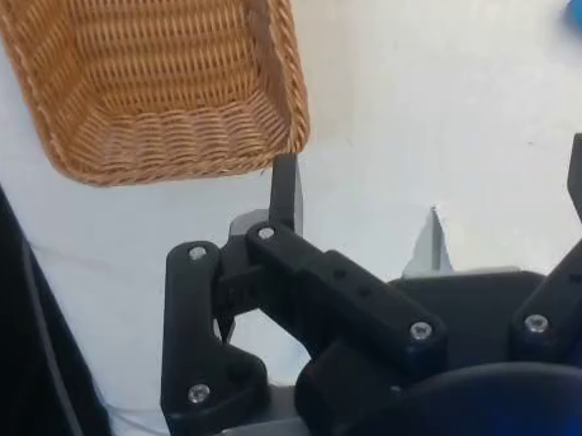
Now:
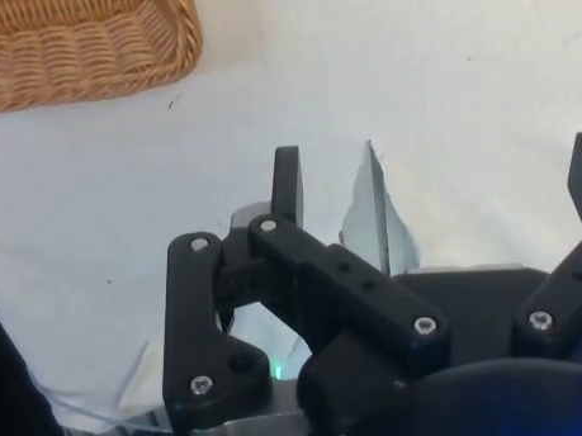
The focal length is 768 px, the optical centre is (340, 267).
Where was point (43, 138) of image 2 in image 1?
[145, 196]
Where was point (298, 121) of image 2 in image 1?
[373, 189]
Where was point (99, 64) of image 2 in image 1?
[215, 146]
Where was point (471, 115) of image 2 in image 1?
[526, 189]
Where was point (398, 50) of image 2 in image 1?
[469, 134]
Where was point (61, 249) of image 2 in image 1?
[146, 288]
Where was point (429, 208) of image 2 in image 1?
[480, 264]
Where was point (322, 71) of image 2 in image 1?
[400, 149]
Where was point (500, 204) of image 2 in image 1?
[544, 263]
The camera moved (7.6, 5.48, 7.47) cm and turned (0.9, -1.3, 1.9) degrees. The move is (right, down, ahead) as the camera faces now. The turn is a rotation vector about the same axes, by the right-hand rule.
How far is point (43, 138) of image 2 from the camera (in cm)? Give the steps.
Same point in image 1: (145, 196)
Lens distortion: small
Without the rotation = (145, 196) rotated by (-0.9, 1.3, -1.9) degrees = (162, 215)
Disparity in x = 162 - 43 = 119 px
Pixels from centre = 162 - 340 = -178 px
Depth = (focal length * move right - pixels from centre * move ahead) / disparity = (768 * 7.6 - (-178) * 7.47) / 119 = (5836.8 - (-1329.66)) / 119 = 7166.46 / 119 = 60.2 cm
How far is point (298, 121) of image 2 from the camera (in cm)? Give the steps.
Same point in image 1: (373, 189)
Lens distortion: small
Without the rotation = (373, 189) rotated by (-0.9, 1.3, -1.9) degrees = (388, 200)
Disparity in x = 388 - 298 = 90 px
Pixels from centre = 388 - 340 = 48 px
Depth = (focal length * move right - pixels from centre * move ahead) / disparity = (768 * 7.6 - 48 * 7.47) / 90 = (5836.8 - 358.56) / 90 = 5478.24 / 90 = 60.9 cm
